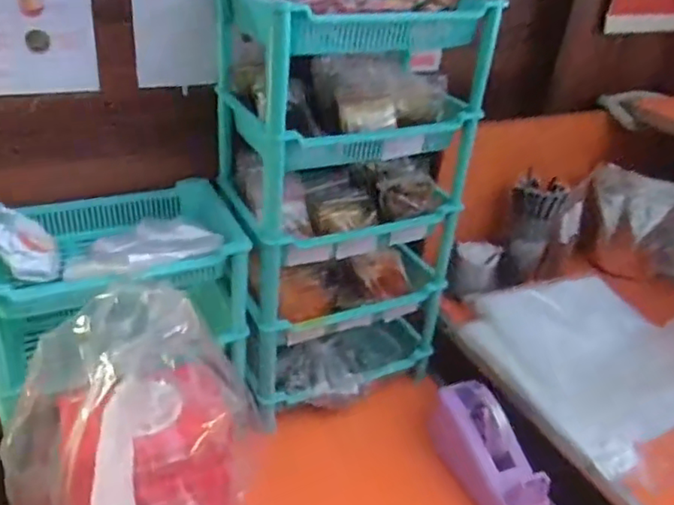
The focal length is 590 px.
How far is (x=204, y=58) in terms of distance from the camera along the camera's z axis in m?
0.750

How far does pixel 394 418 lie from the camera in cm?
96.6

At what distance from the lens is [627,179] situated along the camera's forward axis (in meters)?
1.050

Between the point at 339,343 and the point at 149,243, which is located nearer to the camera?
the point at 149,243

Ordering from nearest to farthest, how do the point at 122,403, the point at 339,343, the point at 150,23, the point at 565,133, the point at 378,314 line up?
1. the point at 122,403
2. the point at 150,23
3. the point at 378,314
4. the point at 339,343
5. the point at 565,133

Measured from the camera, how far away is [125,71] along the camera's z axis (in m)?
0.774

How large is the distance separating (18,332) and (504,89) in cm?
94.8

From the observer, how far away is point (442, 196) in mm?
841

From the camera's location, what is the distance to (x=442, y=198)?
842mm

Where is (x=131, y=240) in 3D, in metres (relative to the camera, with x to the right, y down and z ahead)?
(-0.255, -0.015, 0.729)

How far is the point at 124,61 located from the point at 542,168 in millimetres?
782

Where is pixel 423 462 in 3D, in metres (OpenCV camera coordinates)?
(0.128, 0.313, 0.903)

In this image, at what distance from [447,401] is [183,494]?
402mm

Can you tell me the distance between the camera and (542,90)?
3.603ft

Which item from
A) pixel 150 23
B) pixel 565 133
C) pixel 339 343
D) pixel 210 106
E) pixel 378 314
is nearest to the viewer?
pixel 150 23

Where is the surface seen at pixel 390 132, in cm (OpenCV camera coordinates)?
(6.6, -15.1, 74.5)

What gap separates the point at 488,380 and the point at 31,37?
0.763m

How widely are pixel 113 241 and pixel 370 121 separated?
354 mm

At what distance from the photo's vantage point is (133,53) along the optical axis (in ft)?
2.427

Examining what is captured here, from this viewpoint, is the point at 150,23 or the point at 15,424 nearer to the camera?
the point at 15,424

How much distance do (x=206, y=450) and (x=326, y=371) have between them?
29.9 centimetres

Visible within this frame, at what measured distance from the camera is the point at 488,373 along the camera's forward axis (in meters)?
0.904

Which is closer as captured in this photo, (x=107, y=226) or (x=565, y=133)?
(x=107, y=226)
